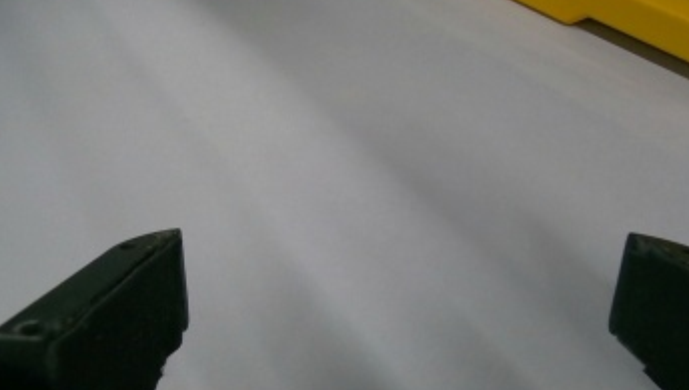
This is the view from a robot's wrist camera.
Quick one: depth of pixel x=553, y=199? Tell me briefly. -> About 155 mm.
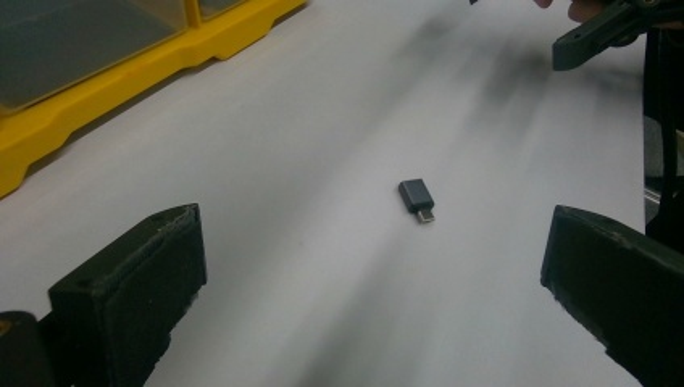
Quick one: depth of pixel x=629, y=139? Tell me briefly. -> About 275 mm.
